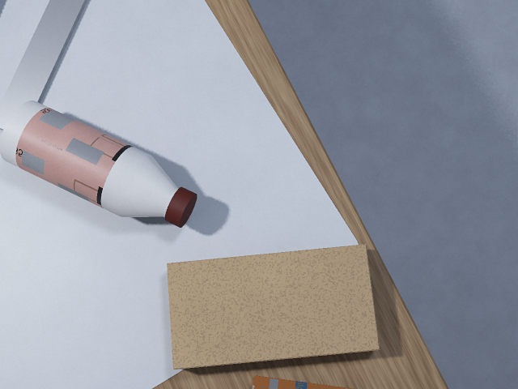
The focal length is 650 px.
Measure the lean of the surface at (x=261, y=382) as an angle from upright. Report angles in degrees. About 50°
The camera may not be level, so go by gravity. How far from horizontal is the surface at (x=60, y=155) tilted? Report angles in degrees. About 14°
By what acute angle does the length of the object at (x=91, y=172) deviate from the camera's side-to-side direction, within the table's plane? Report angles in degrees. About 26°
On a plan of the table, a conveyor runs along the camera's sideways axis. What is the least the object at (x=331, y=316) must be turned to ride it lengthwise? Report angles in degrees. About 5°
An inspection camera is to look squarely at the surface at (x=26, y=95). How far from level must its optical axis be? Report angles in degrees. About 90°
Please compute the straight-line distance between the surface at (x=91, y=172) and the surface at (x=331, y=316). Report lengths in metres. About 0.21 m
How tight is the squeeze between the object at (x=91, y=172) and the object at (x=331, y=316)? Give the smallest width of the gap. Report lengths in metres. About 0.03 m
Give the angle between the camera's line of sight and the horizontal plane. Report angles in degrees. About 77°
